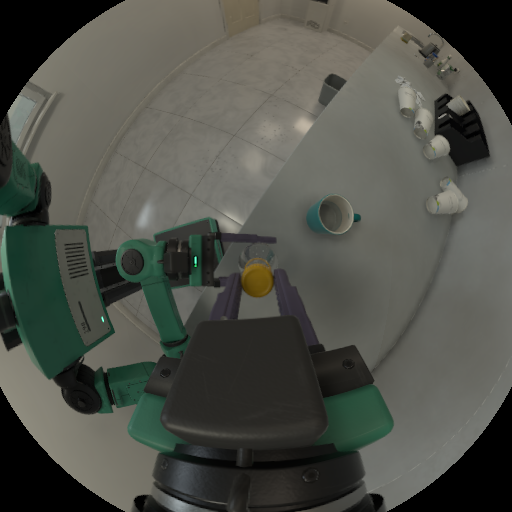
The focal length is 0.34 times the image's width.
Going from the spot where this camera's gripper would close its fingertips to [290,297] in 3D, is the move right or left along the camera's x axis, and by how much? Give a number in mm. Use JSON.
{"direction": "right", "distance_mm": 22}

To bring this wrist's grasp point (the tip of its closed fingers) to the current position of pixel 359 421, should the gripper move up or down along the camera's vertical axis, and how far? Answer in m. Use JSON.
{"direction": "down", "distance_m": 0.023}

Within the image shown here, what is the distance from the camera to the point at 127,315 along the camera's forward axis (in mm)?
1282

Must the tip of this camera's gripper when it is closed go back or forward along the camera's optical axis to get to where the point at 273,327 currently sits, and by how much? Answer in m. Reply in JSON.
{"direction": "back", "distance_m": 0.124}

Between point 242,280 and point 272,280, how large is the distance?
0.03 meters

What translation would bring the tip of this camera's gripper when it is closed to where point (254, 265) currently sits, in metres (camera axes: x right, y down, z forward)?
(-0.003, -0.013, -0.008)

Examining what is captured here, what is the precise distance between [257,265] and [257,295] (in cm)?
2.8

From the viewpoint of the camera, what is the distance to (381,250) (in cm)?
39.6

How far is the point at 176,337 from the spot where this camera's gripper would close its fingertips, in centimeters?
27.1

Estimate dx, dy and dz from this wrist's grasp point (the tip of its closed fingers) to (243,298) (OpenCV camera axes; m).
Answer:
(-0.033, 0.083, 0.252)

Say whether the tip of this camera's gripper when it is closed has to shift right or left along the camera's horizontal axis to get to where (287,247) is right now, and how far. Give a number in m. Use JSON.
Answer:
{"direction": "right", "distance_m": 0.073}

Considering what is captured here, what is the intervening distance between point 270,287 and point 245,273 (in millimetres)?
26

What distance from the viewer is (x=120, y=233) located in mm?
1276

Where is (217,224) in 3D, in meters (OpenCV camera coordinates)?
(-0.261, -0.214, 1.143)

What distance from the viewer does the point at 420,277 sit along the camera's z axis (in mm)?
399

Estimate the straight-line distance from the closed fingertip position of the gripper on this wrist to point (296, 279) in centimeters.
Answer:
26.4

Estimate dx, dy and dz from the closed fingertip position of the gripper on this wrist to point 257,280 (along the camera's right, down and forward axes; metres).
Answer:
(0.000, 0.000, -0.011)

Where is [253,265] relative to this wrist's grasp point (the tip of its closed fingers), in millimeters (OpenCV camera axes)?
(-4, -13, -7)

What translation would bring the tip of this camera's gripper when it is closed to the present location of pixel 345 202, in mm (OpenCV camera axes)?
(177, -129, 135)

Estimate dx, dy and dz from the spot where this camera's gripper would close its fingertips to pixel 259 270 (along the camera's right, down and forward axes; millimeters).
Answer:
(2, -9, -13)
